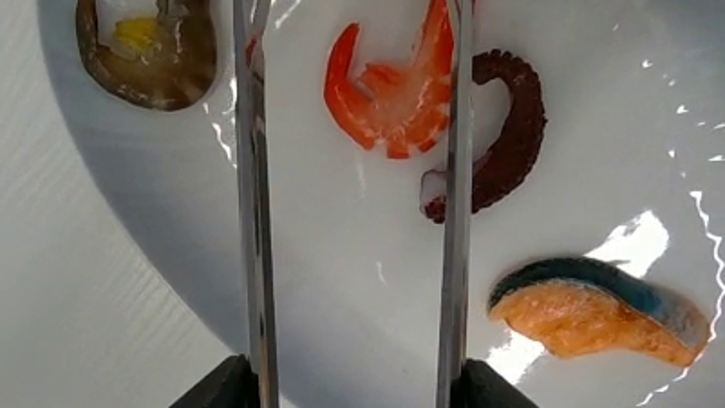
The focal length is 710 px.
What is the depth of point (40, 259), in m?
0.29
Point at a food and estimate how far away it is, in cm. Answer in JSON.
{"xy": [574, 304], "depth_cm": 25.3}
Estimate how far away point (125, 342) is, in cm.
29.7
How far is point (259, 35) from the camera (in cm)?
24.6
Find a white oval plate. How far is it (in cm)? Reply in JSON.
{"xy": [689, 168], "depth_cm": 24.1}
